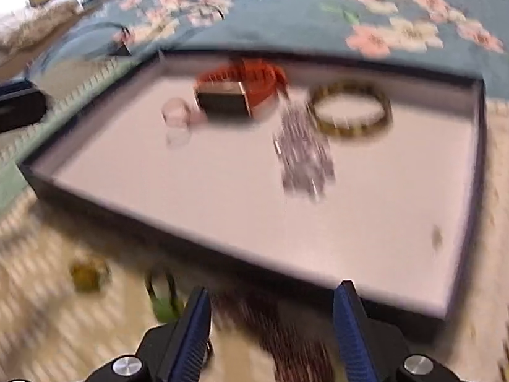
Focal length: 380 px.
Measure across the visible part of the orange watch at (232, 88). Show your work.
True size ≈ 7.2 cm
Opposite edges: (195, 88), (286, 88)
Size in pixels = 286 - 195 = 91 px
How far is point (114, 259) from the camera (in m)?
0.209
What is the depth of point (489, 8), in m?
0.623
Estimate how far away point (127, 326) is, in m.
0.176
